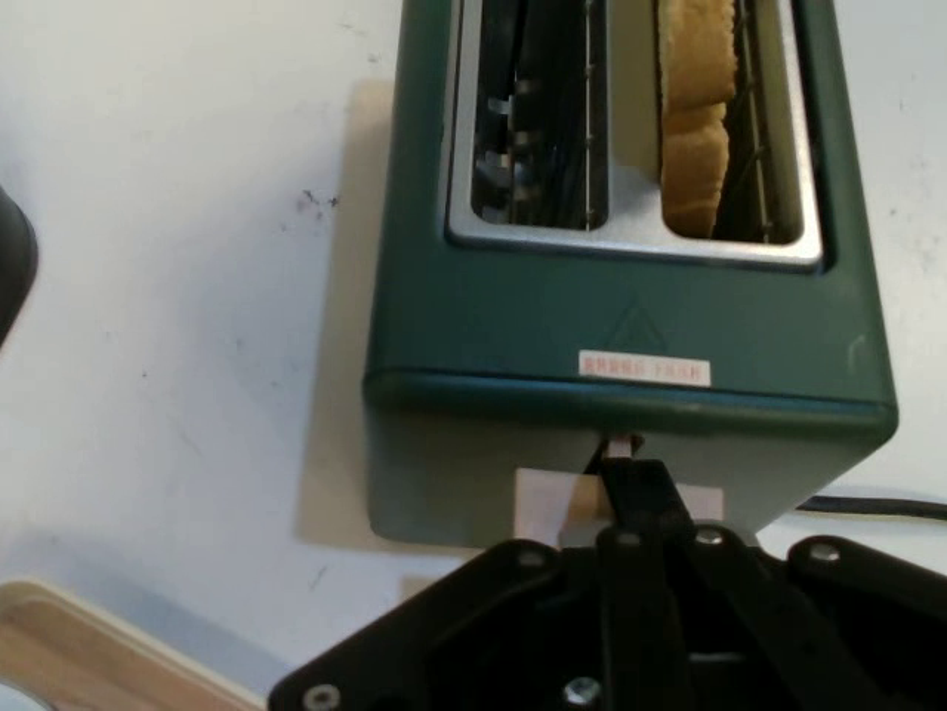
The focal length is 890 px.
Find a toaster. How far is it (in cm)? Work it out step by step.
Location: (548, 322)
Endpoints: (378, 273), (875, 273)
Apparent size = 875 − 378 = 497 px
Actual size ≈ 12.1 cm
Distance from the camera = focal length × actual size ÷ apparent size = 890 × 12.1 ÷ 497 = 21.7 cm
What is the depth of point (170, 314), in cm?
37.5
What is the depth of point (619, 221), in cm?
21.9
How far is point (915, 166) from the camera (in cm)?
43.4
